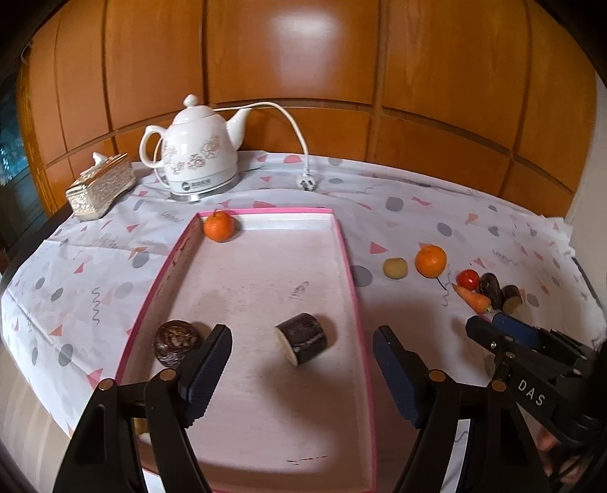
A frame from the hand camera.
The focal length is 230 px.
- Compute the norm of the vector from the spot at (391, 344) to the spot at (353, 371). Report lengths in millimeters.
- ~90 millimeters.
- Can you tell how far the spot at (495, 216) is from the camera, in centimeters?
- ~38.9 centimeters.
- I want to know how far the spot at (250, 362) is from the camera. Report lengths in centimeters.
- ~17.3 centimeters.
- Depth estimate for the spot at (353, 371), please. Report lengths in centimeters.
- ~16.7 centimeters.
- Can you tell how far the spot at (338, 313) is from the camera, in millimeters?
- ~211 millimeters.
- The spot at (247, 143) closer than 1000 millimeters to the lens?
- Yes.
